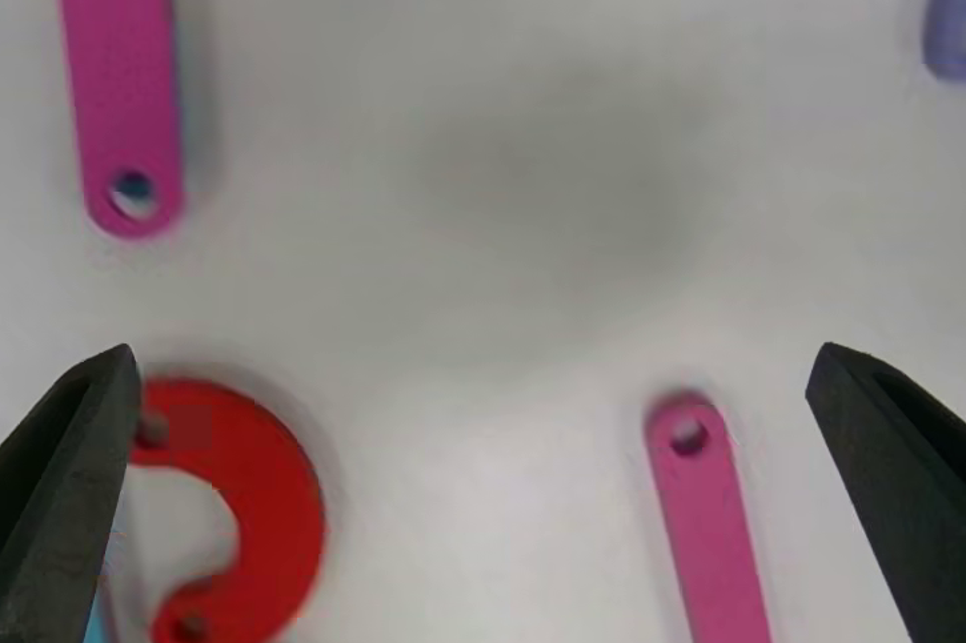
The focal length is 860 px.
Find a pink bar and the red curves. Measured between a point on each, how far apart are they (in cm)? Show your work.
Pink bar: at (725, 617), depth ≈ 20.5 cm
Red curves: at (247, 509), depth ≈ 19.4 cm
Gap across the image ≈ 11.5 cm
Depth gap = 20.5 − 19.4 = 1.1 cm
Straight-line distance = √(gap across the image² + depth gap²) = √(11.5² + 1.1²) = 11.6 cm
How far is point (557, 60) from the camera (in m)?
0.176
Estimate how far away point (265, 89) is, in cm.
17.6
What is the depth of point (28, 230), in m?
0.182
